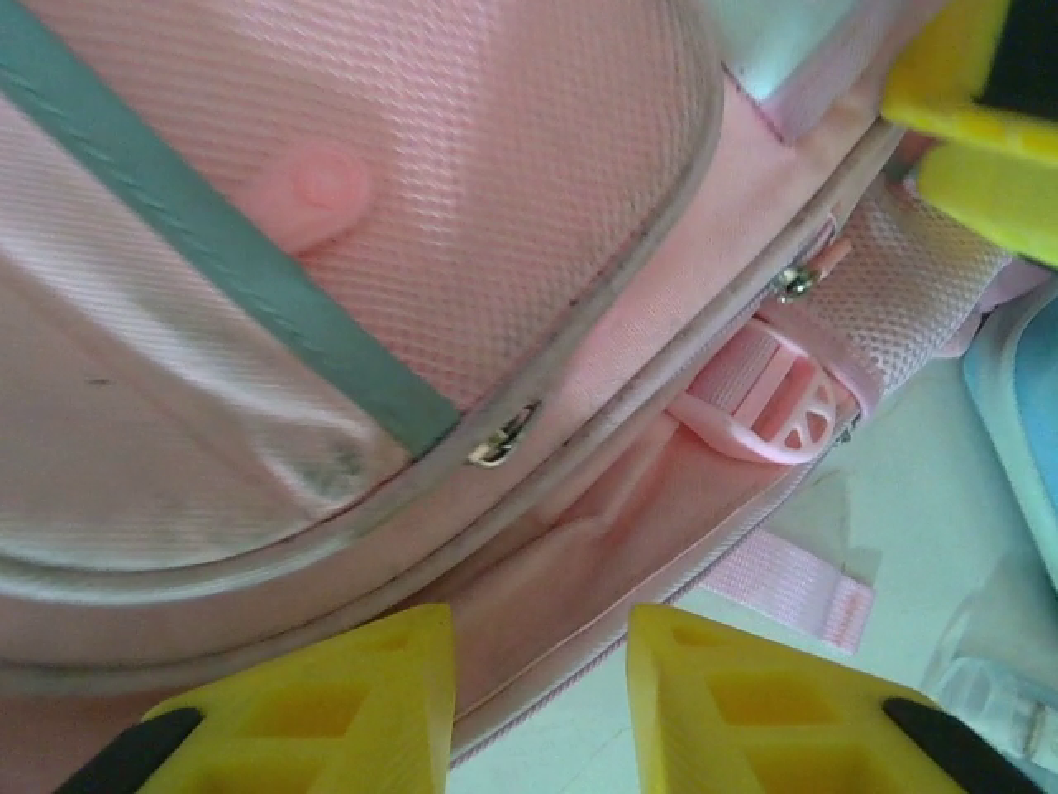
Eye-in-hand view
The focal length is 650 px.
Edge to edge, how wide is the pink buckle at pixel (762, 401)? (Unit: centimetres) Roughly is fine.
About 3 cm
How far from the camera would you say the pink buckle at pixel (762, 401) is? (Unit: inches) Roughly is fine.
About 6 in
